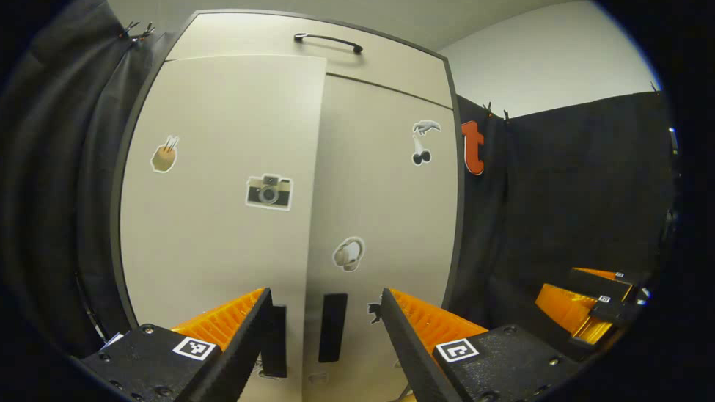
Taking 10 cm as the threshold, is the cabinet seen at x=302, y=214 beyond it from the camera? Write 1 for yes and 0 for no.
1
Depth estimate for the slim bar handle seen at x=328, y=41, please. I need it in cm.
30.0 cm
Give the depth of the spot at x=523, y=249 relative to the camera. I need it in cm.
88.5 cm
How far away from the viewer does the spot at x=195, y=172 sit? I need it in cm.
17.6 cm
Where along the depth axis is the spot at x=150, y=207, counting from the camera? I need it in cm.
15.9 cm
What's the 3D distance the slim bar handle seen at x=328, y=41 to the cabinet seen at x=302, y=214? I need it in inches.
12.9 in
